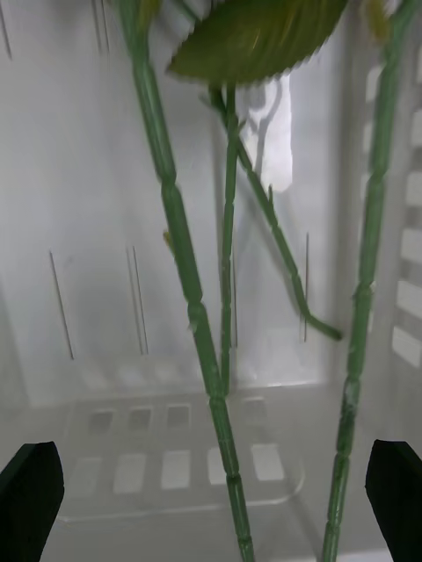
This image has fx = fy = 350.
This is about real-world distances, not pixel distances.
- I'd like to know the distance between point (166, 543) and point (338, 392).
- 13.8 centimetres.
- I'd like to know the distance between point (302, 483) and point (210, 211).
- 15.6 centimetres.
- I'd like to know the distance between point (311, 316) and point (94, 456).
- 15.8 centimetres.
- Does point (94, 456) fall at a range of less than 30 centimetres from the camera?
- Yes.
